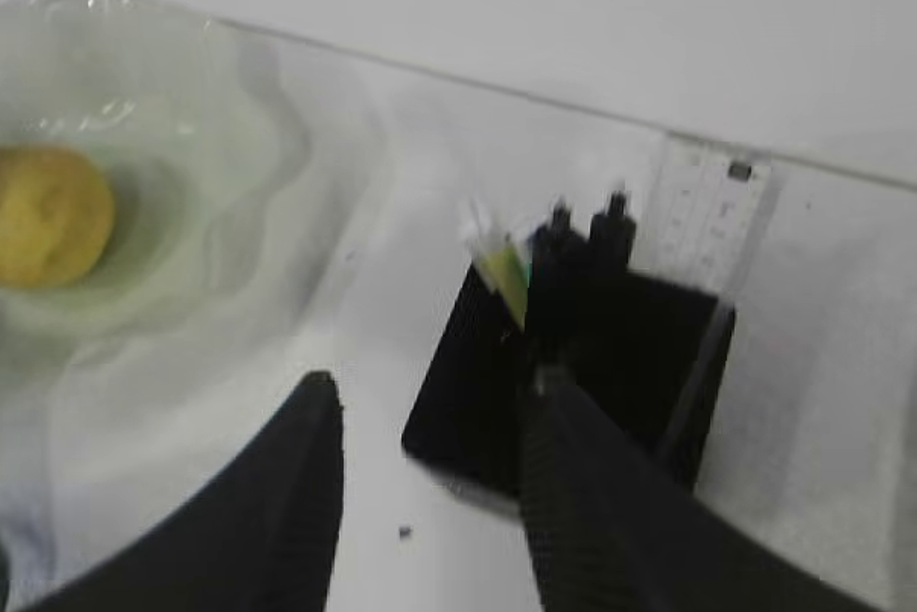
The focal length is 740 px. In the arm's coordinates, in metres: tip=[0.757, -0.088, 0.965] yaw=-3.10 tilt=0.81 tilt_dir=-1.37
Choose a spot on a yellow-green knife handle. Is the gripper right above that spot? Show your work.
Yellow-green knife handle: at (502, 271)
Where the gripper would land: (475, 444)
Gap right in the picture ≈ 0.010 m
Gap up in the picture ≈ 0.046 m
Picture right, in the arm's axes = (cos(yaw), sin(yaw)) = (cos(-3.10), sin(-3.10)) = (-0.999, -0.042)
Picture up, in the arm's axes = (-sin(yaw), cos(yaw)) = (0.042, -0.999)
Move = gap right · picture right + gap up · picture up = 0.010 · (-0.999, -0.042) + 0.046 · (0.042, -0.999) = (-0.008, -0.046) m
Target = tip + move = (0.757, -0.088) + (-0.008, -0.046) = (0.749, -0.134) m
Distance to move = √((-0.008)² + (-0.046)²) = 0.047 m
Lined up (within 0.02 m)? 0.047 ≥ 0.02, so no
